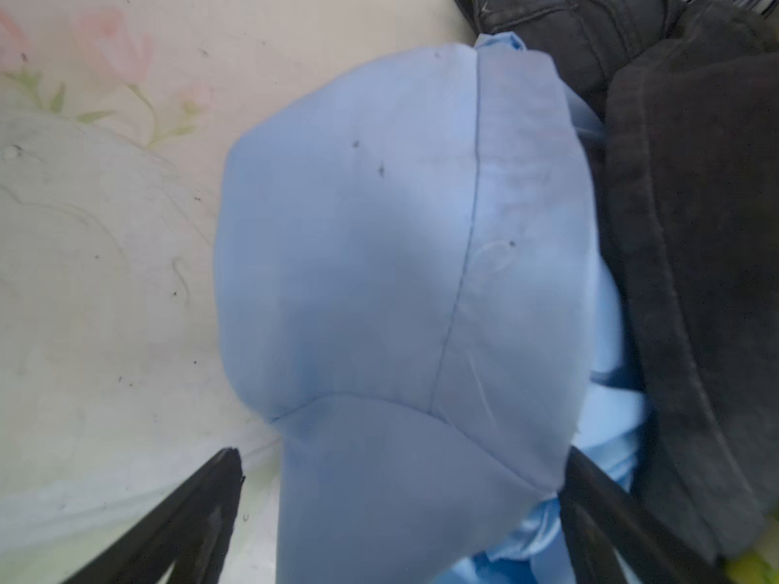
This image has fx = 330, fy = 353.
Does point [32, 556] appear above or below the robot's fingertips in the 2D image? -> below
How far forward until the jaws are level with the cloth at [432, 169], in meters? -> 0.022 meters
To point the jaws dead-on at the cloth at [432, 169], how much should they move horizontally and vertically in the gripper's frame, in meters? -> 0.009 meters to the right and 0.075 meters up
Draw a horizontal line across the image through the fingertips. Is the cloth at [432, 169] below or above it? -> above
